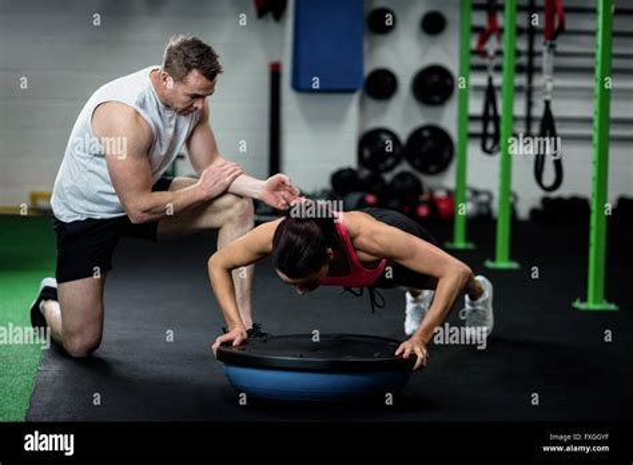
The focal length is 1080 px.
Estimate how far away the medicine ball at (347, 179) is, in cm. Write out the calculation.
Endpoints: (329, 181), (361, 181)
Real span ≈ 24.2 cm
Span in the image = 361 - 329 = 32 px
Depth = focal length × real span / span in the image = 1080 × 24.2 / 32 = 816.8 cm
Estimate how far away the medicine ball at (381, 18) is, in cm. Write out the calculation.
Endpoints: (366, 20), (396, 20)
Real span ≈ 24.5 cm
Span in the image = 396 - 366 = 30 px
Depth = focal length × real span / span in the image = 1080 × 24.5 / 30 = 882.0 cm
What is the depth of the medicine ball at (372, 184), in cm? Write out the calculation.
Endpoints: (358, 176), (386, 184)
Real span ≈ 22.6 cm
Span in the image = √((386 - 358)² + (184 - 176)²) = 29 px
Depth = focal length × real span / span in the image = 1080 × 22.6 / 29 = 841.7 cm
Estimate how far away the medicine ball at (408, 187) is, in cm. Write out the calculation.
Endpoints: (388, 187), (423, 187)
Real span ≈ 27.8 cm
Span in the image = 423 - 388 = 35 px
Depth = focal length × real span / span in the image = 1080 × 27.8 / 35 = 857.8 cm
